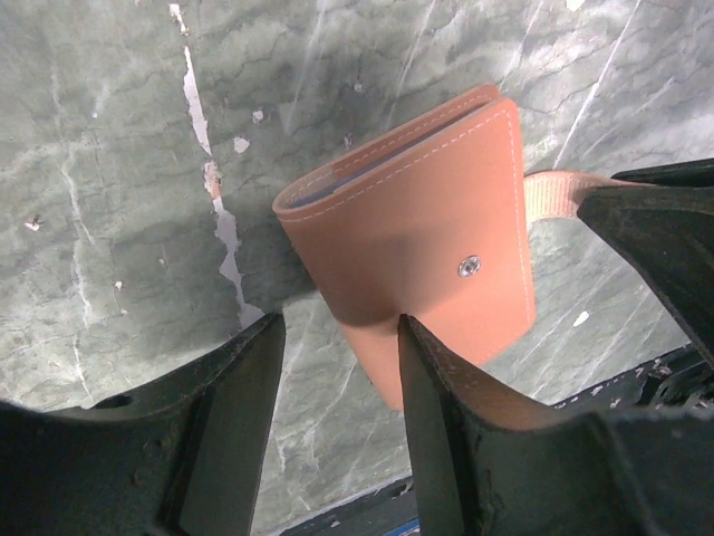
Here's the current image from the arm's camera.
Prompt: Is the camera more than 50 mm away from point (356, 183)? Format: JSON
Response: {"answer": true}

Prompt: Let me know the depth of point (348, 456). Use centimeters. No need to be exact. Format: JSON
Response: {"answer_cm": 21}

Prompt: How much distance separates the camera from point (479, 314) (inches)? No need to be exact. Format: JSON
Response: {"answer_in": 7}

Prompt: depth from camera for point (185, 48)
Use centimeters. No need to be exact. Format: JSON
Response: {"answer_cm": 10}

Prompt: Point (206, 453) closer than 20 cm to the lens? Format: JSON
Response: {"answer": true}

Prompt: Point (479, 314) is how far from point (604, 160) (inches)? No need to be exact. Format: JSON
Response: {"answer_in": 3}

